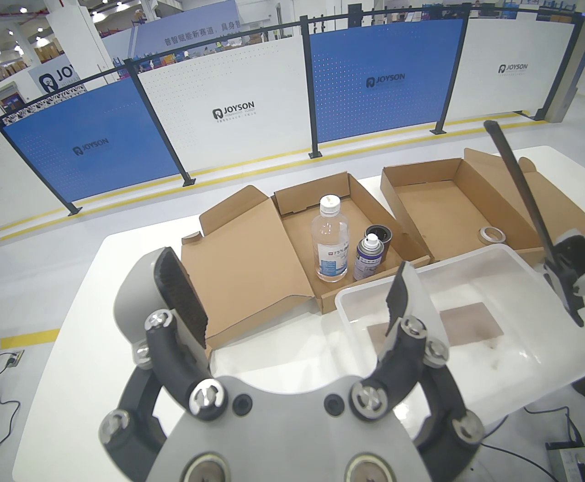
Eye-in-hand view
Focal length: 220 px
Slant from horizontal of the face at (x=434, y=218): 1 deg
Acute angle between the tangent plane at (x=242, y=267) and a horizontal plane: 15 deg
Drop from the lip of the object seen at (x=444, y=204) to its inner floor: 6.2cm
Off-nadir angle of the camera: 43 deg
